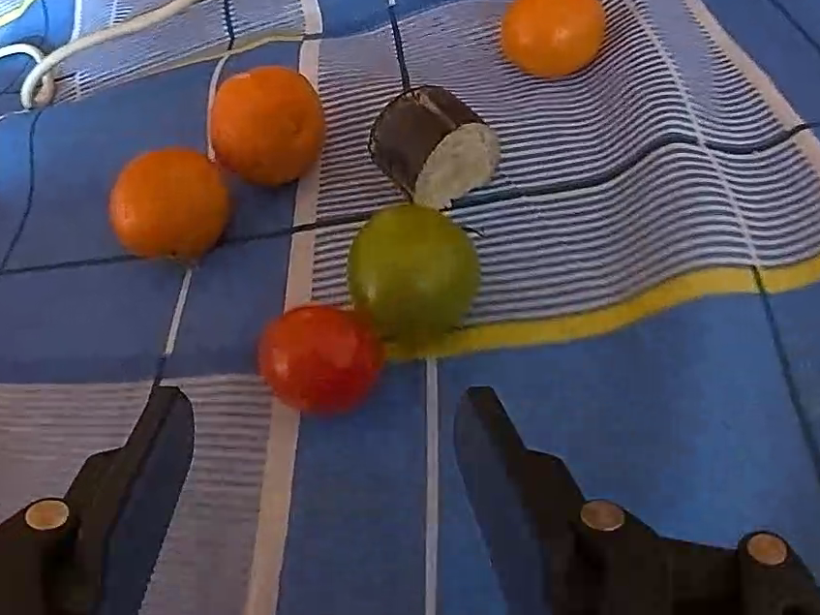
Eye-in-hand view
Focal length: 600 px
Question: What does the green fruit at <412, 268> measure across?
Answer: 3.3cm wide.

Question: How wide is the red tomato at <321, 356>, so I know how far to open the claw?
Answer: I'd estimate 2.9cm.

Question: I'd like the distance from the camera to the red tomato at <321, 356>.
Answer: It's 13.2cm away.

